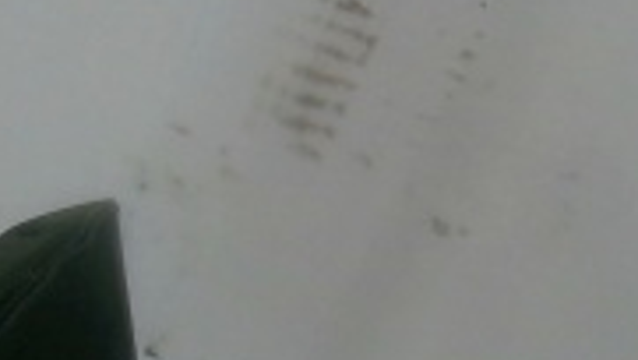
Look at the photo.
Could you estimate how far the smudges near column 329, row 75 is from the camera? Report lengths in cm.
Approximately 34.2 centimetres.
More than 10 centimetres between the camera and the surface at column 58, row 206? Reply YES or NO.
YES.
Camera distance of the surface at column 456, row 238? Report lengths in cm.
Approximately 32.9 centimetres.
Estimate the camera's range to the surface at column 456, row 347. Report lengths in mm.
Approximately 328 millimetres.
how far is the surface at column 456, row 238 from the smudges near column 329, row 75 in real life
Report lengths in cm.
Approximately 9.1 centimetres.
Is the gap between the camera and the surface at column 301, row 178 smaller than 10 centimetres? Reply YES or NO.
NO.
